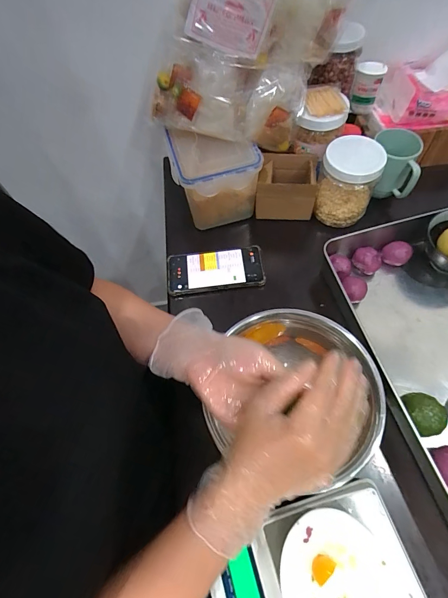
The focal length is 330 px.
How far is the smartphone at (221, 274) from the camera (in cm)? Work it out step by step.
Edges: (167, 277), (262, 265)
Physical size parallel to the image plane: about 16.5 cm
Apparent size = sqrt((262 - 167)^2 + (277 - 265)^2) = 96 px
Depth = focal length * physical size / apparent size = 330 * 16.5 / 96 = 56.7 cm
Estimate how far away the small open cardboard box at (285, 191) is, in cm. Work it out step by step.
Edges: (285, 153), (285, 220)
Physical size parallel to the image plane: about 11.8 cm
Apparent size = 220 - 153 = 67 px
Depth = focal length * physical size / apparent size = 330 * 11.8 / 67 = 58.1 cm
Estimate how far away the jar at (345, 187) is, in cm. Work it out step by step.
Edges: (363, 136), (330, 227)
Physical size parallel to the image plane: about 16.3 cm
Apparent size = sqrt((363 - 330)^2 + (227 - 136)^2) = 97 px
Depth = focal length * physical size / apparent size = 330 * 16.3 / 97 = 55.5 cm
